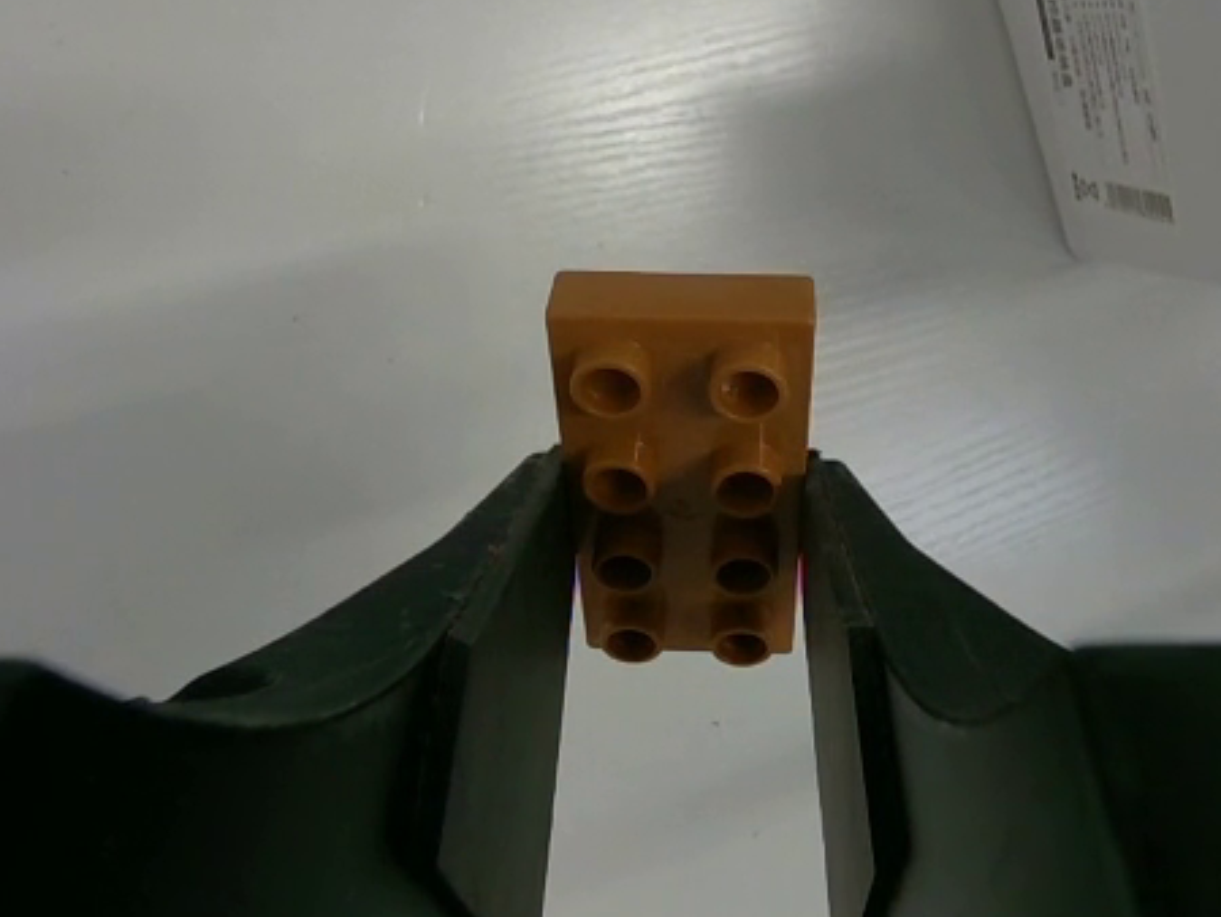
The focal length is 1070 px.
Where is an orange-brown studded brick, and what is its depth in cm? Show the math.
Location: (682, 373)
Edges: (567, 465), (803, 470)
Apparent size = √((803 - 567)² + (470 - 465)²) = 236 px
True size ≈ 3.1 cm
Depth = focal length · true size / apparent size = 1070 · 3.1 / 236 = 14.1 cm
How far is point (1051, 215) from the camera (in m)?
0.312
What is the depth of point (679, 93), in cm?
27.3
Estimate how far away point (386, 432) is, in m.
0.265
